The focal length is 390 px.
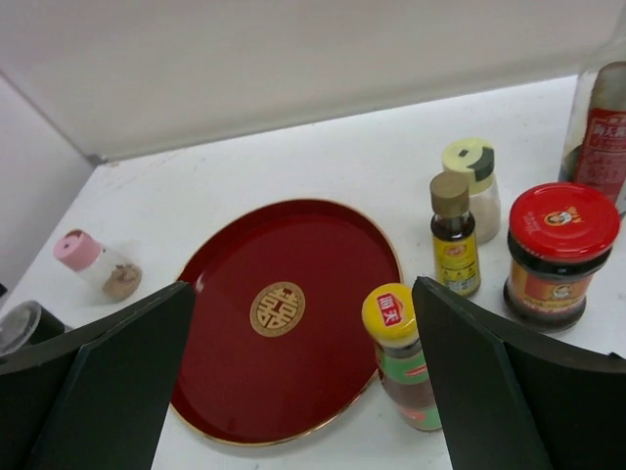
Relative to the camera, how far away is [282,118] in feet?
2.328

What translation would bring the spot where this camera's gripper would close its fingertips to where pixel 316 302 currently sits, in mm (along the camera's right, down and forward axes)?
(7, 54, 293)

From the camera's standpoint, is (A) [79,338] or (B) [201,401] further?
(B) [201,401]

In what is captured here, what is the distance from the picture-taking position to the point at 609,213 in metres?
0.251

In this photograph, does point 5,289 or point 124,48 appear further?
point 5,289

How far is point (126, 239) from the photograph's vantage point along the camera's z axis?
64.2 cm

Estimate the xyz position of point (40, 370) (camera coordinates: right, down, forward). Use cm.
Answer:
(-4.9, 2.4, 6.9)

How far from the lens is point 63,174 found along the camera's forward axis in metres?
0.845

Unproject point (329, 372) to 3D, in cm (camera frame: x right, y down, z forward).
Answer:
(1.5, 13.5, 38.6)

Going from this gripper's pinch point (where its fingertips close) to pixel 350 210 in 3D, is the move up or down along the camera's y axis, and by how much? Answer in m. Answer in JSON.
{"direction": "up", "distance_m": 0.054}

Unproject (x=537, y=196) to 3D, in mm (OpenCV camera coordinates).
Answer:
(163, -31, 279)

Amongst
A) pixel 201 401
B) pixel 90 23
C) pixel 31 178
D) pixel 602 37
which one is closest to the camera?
pixel 201 401

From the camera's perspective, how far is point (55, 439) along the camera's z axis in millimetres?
71

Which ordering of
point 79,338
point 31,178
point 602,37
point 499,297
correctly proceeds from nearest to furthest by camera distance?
point 79,338 → point 499,297 → point 602,37 → point 31,178

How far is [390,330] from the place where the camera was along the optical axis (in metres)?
0.196

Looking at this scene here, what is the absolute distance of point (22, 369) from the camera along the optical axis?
6.8cm

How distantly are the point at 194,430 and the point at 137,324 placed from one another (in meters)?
0.326

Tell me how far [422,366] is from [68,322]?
0.552 meters

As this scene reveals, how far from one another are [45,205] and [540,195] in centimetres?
90.1

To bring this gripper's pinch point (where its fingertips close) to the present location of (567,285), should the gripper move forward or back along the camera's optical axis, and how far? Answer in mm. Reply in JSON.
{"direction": "forward", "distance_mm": 128}

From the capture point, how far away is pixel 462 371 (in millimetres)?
99

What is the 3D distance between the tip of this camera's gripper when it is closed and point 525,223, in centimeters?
19.6

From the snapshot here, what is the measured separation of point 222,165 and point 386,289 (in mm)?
529

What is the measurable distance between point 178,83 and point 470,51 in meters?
0.489

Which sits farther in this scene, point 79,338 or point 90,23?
point 90,23

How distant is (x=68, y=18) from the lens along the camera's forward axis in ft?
2.001

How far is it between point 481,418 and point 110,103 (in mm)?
853
